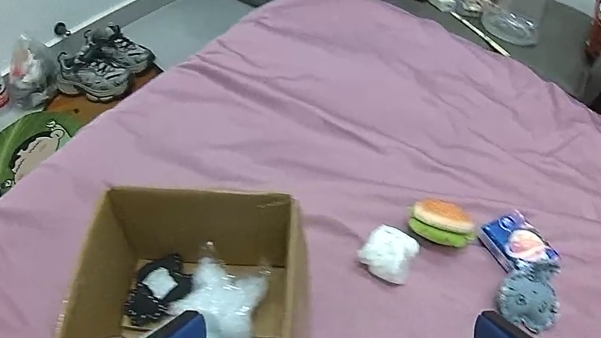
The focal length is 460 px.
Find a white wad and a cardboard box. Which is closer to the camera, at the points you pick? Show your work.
White wad: pixel (388, 254), depth: about 38.7 cm
Cardboard box: pixel (294, 290), depth: about 28.3 cm
Comparison: 28.3 < 38.7
Closer to the camera: cardboard box
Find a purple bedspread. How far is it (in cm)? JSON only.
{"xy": [407, 117], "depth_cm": 53.6}
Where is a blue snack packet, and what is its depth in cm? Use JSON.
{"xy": [518, 243], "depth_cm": 41.0}
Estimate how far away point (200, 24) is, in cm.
144.5
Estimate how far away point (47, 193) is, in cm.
41.1
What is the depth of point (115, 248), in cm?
33.6
